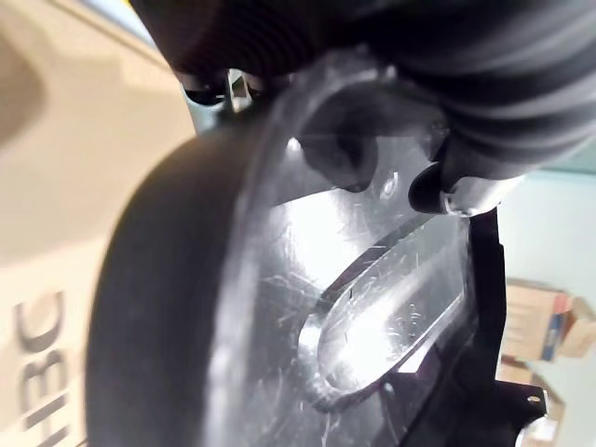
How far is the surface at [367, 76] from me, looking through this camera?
6 cm.
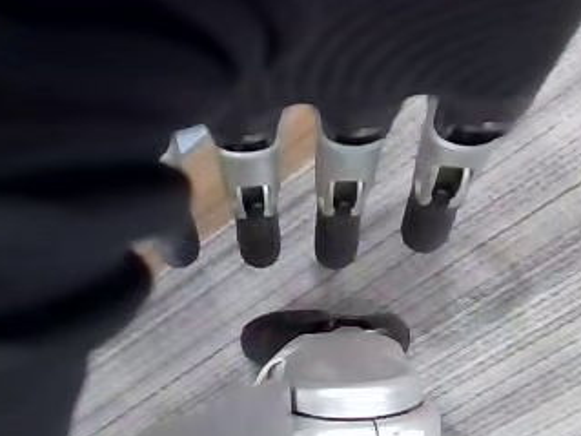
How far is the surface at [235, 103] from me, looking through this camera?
9 cm.
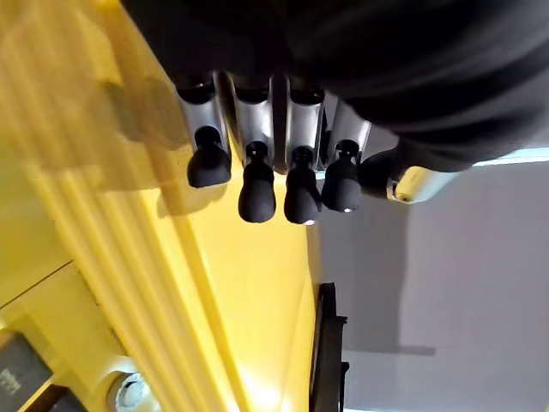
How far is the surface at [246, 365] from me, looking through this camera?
16 cm.
